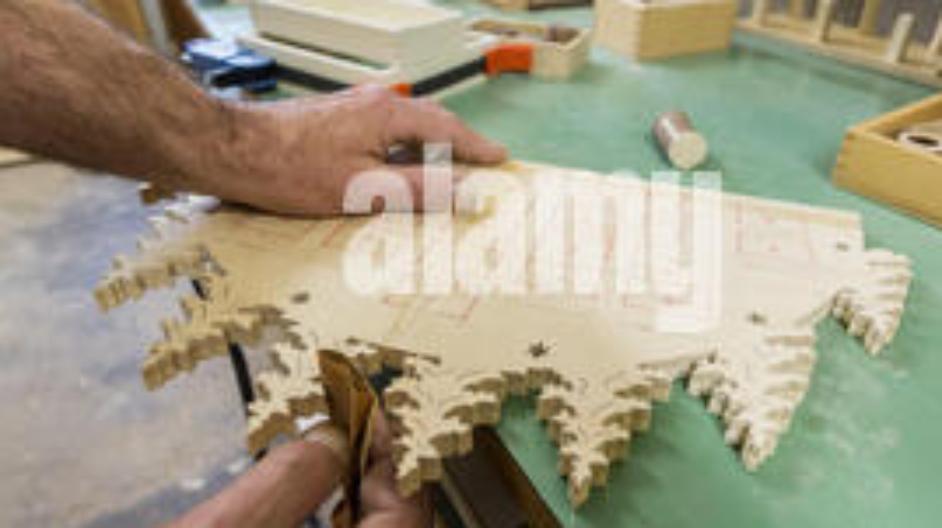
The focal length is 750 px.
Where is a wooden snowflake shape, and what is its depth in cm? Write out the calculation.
Location: (523, 305)
Endpoints: (103, 305), (901, 312)
Size in the image = √((901 − 103)² + (312 − 305)²) = 798 px
Real size ≈ 41.8 cm
Depth = focal length × real size ÷ size in the image = 750 × 41.8 ÷ 798 = 39.3 cm
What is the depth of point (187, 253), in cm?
42.3
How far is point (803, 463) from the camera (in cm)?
32.9
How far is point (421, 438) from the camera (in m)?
0.326
